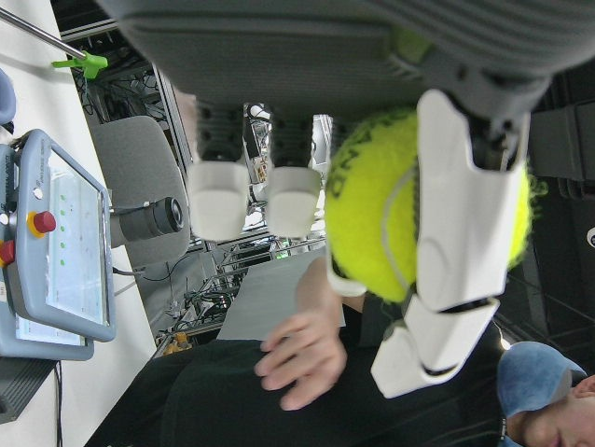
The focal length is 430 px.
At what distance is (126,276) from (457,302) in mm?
1134

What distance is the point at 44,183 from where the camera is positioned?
62.3cm

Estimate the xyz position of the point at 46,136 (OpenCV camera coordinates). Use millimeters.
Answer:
(-385, -133, 660)

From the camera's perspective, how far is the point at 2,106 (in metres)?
0.66

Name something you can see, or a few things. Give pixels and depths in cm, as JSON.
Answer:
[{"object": "ball", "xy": [409, 215], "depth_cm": 10.7}]

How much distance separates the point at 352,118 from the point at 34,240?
57.0 cm

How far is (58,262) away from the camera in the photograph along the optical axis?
610 mm

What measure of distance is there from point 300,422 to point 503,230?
30.65 inches

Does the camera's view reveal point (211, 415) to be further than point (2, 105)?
Yes

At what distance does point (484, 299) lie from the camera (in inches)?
3.78

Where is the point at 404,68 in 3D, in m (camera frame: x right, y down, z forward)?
(0.021, -0.030, 0.083)

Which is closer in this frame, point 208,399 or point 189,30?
point 189,30

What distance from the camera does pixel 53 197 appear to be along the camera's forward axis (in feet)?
2.10

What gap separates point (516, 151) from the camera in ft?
0.25

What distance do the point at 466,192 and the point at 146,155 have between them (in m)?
1.53

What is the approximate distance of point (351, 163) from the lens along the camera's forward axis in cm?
11.3

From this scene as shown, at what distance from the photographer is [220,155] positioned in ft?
0.46

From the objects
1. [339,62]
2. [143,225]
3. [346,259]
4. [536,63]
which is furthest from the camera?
[143,225]
